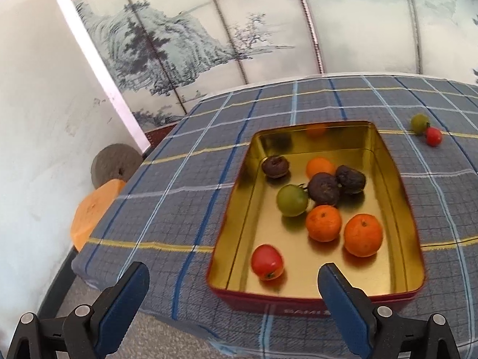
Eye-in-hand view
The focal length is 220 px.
If the camera's near clipping plane were pushed steadily outward, which of the red tomato @ (266,259) or the round grey disc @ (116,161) would get clipped first? the red tomato
Moving the round grey disc away from the photo's centre by pushing: which side is the pusher on, left or right? right
Zoomed in at the top of this image and scrolling down, which of the red tomato @ (266,259) or the round grey disc comes into view first? the round grey disc
Would the camera flash's light be weaker by the time it reached the round grey disc than at the green tomato @ (290,199)? yes
Which way would a fan aimed from the round grey disc at the red tomato @ (266,259) push the air, left or right as seen by the camera? right
